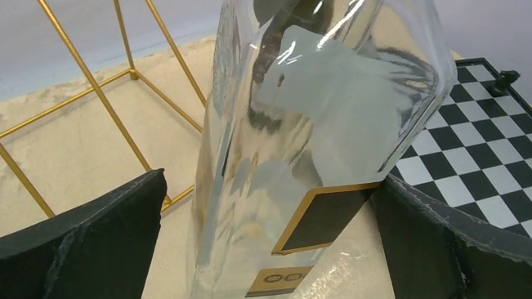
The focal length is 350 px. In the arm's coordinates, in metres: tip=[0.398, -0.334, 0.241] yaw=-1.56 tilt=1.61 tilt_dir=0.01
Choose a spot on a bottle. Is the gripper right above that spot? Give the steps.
Bottle: at (335, 73)
Where the gripper would land: below the image
Error right in the image ≈ 0.012 m
Error up in the image ≈ -0.012 m, ignoring height (the point only appears above the landing spot because of the viewpoint)
Image right, in the arm's axes = (cos(yaw), sin(yaw)) = (cos(-1.56), sin(-1.56)) = (0.011, -1.000)
Image up, in the arm's axes = (-sin(yaw), cos(yaw)) = (1.000, 0.011)
Move = error right · image right + error up · image up = 0.012 · (0.011, -1.000) + (-0.012) · (1.000, 0.011) = (-0.012, -0.012) m
Goal = tip + move = (0.398, -0.334) + (-0.012, -0.012) = (0.386, -0.346) m
Length of the move = √((-0.012)² + (-0.012)²) = 0.017 m
Lined up (within 0.02 m)? 0.017 < 0.02, so yes
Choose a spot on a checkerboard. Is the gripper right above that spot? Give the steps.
Checkerboard: at (486, 159)
Where the gripper would land: below the image
Error right in the image ≈ 0.290 m
Error up in the image ≈ 0.183 m
Image right, in the arm's axes = (cos(yaw), sin(yaw)) = (cos(-1.56), sin(-1.56)) = (0.011, -1.000)
Image up, in the arm's axes = (-sin(yaw), cos(yaw)) = (1.000, 0.011)
Move = error right · image right + error up · image up = 0.290 · (0.011, -1.000) + 0.183 · (1.000, 0.011) = (0.186, -0.288) m
Goal = tip + move = (0.398, -0.334) + (0.186, -0.288) = (0.584, -0.622) m
Length of the move = √(0.186² + (-0.288)²) = 0.343 m
Lined up (within 0.02 m)? 0.343 ≥ 0.02, so no
